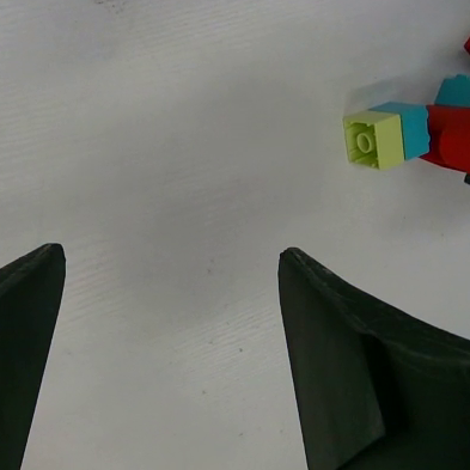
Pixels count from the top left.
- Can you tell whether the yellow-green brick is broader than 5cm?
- No.
